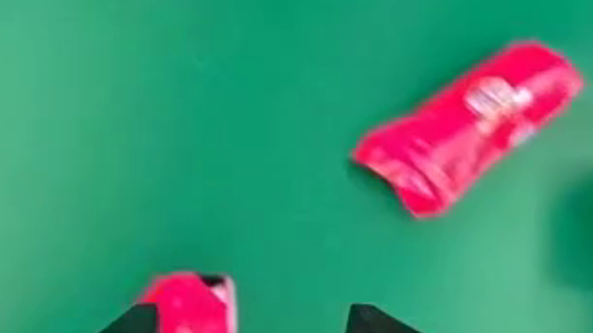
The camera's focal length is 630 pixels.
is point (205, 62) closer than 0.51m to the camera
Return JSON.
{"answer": true}
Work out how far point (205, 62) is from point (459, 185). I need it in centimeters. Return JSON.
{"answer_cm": 9.3}
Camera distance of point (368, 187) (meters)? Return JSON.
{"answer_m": 0.223}
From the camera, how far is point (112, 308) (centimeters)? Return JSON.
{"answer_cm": 17.9}
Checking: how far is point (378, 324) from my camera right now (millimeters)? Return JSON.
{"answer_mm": 95}
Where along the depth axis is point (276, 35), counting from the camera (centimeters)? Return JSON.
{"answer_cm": 22.6}
